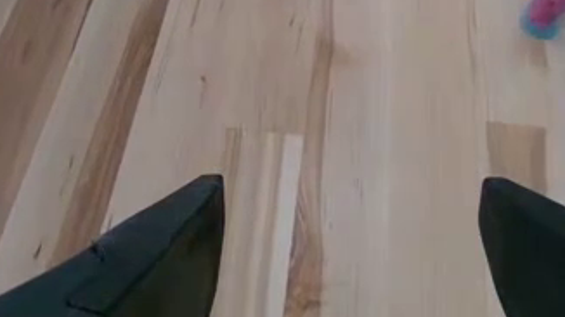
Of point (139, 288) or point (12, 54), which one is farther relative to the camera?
point (12, 54)

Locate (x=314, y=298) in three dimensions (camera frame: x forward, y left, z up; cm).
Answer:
(25.3, -1.5, -6.1)

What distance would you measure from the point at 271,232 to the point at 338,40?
0.387 ft

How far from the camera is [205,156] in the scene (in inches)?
11.18

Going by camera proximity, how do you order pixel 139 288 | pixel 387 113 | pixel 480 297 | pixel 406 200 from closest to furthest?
pixel 139 288 < pixel 480 297 < pixel 406 200 < pixel 387 113

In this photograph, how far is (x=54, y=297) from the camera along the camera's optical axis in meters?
0.064

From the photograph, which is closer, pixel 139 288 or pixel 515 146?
pixel 139 288

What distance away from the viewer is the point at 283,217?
0.885ft

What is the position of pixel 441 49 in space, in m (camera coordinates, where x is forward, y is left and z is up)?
(0.311, -0.090, 0.062)

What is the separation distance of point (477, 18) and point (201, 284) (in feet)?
0.928

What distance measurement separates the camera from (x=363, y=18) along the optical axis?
0.322m

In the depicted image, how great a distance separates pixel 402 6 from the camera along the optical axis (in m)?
0.326

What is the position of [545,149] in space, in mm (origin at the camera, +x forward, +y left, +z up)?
(282, -136, 5)

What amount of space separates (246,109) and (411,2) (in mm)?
121

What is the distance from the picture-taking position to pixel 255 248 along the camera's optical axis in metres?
0.263

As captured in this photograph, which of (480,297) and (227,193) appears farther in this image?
(227,193)

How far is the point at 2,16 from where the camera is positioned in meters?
0.325

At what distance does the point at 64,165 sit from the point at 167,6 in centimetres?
11.0

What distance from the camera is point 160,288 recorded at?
0.072 meters

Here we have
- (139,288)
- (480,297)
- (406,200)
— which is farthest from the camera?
(406,200)

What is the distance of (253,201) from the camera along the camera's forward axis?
0.897ft

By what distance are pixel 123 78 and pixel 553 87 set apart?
9.25 inches

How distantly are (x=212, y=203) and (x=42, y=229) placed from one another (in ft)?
0.664
